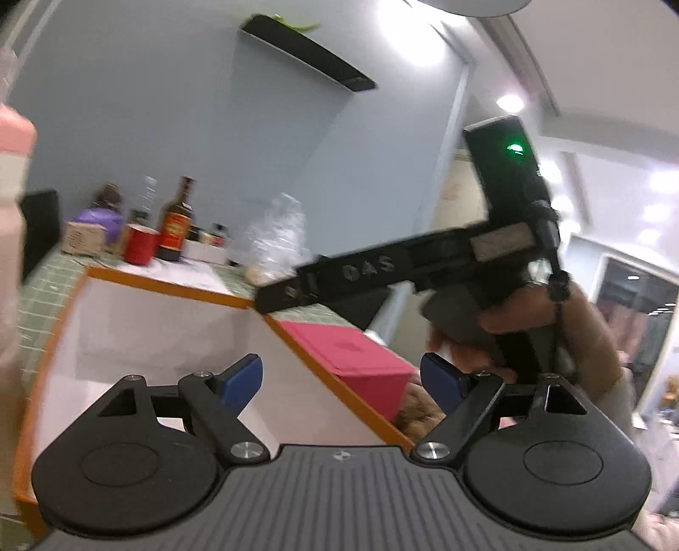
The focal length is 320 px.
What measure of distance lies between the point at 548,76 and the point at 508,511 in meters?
2.825

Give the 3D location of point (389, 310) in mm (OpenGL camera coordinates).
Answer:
(284, -152, -1804)

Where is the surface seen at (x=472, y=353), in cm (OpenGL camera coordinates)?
(7.8, -4.1, -17.3)

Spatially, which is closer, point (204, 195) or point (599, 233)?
point (204, 195)

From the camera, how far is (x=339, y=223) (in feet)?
4.600

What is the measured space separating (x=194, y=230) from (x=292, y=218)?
0.356 meters

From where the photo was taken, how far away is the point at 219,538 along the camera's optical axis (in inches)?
1.40

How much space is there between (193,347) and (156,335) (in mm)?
50

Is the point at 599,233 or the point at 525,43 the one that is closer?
the point at 525,43

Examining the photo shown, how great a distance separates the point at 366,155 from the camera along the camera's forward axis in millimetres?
1371

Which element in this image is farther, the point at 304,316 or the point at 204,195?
the point at 204,195

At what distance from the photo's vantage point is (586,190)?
2.965m

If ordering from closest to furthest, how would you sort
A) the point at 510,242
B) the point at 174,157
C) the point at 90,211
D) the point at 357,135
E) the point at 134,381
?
the point at 134,381 → the point at 510,242 → the point at 90,211 → the point at 174,157 → the point at 357,135

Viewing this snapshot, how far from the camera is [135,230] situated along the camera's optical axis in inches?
25.95

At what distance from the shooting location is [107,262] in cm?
61.3

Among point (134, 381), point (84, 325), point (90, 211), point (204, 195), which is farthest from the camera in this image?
point (204, 195)

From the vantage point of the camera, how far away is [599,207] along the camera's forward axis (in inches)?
120.84

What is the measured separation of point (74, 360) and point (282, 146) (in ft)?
3.528

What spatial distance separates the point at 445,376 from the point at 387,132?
4.934 ft

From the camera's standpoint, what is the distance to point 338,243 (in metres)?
1.441

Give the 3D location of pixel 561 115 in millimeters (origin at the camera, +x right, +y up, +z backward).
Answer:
(1921, 1463, -1968)

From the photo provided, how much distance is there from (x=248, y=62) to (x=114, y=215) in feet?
2.364

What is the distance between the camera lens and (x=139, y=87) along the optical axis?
726 mm
